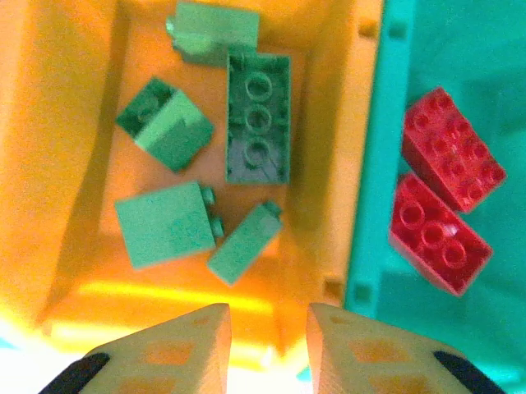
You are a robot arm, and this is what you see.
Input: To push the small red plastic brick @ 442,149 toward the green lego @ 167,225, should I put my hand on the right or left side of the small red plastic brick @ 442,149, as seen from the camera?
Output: right
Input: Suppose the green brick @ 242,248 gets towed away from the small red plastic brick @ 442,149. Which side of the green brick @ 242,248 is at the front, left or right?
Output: left
